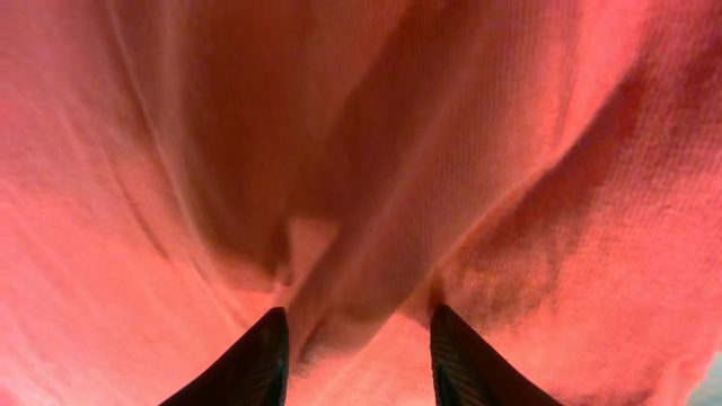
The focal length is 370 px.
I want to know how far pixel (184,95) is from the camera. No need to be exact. 9 cm.
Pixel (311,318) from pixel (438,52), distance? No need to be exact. 8 cm.
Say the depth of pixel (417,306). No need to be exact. 10 cm.
